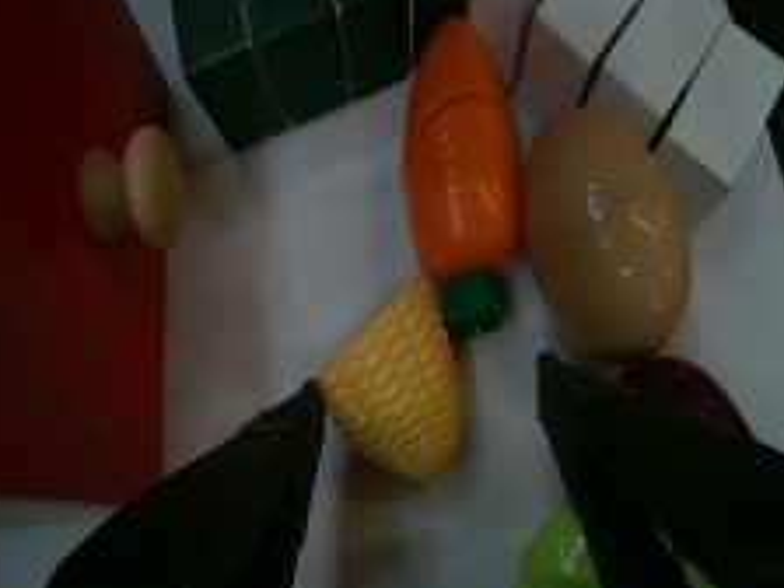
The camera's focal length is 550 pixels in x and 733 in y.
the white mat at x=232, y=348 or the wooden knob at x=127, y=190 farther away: The white mat.
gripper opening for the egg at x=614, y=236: 37 mm.
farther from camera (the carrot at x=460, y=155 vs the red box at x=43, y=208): The carrot.
